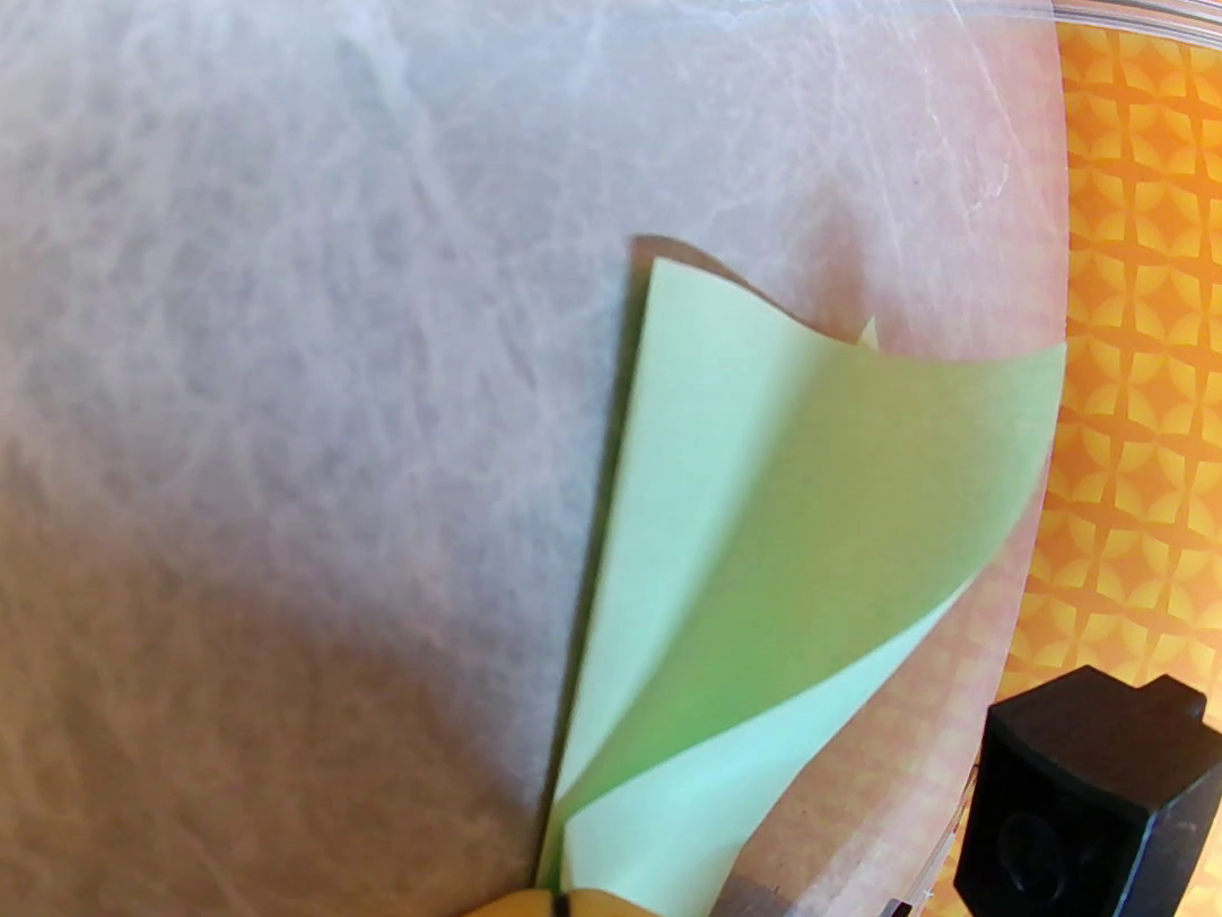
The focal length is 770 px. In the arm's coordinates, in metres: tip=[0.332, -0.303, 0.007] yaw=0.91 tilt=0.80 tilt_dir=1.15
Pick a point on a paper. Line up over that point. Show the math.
Paper: pixel (814, 495)
Spot straight below the gripper: (492, 878)
Error right in the picture ≈ 0.048 m
Error up in the picture ≈ 0.045 m
Picture right, in the arm's axes = (cos(yaw), sin(yaw)) = (cos(0.91), sin(0.91)) = (0.614, 0.790)
Picture up, in the arm's axes = (-sin(yaw), cos(yaw)) = (-0.790, 0.614)
Move = error right * picture right + error up * picture up = 0.048 * (0.614, 0.790) + 0.045 * (-0.790, 0.614) = (-0.006, 0.066) m
Target = tip + move = (0.332, -0.303) + (-0.006, 0.066) = (0.326, -0.237) m
Length of the move = sqrt((-0.006)^2 + 0.066^2) = 0.066 m
Lined up already (within 0.02 m)? 0.066 >= 0.02, so no
